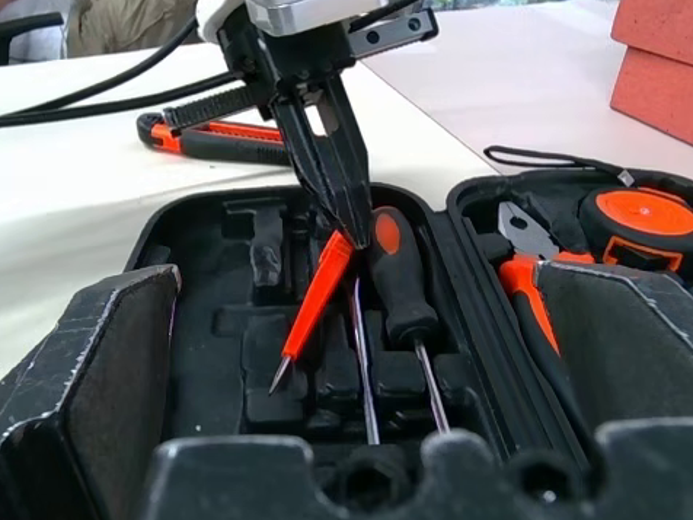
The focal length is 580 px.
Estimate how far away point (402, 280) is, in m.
0.248
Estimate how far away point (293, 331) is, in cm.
21.9
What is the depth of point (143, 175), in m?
0.375
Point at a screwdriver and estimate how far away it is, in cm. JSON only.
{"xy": [411, 321], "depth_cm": 22.8}
